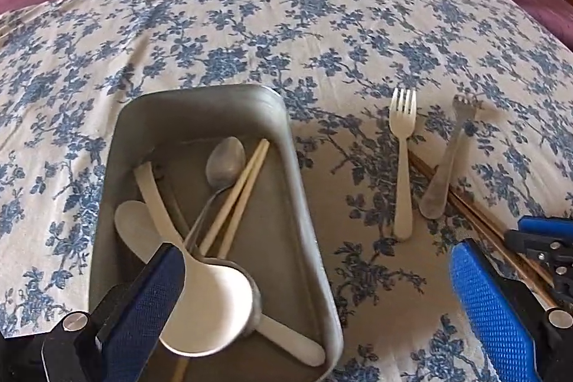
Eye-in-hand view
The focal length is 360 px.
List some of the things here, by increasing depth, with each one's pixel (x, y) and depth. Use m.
white ladle: [215, 306]; 0.167 m
white ladle: [134, 222]; 0.203 m
metal spoon: [226, 162]; 0.264 m
metal fork: [432, 204]; 0.266 m
metal fork: [403, 107]; 0.343 m

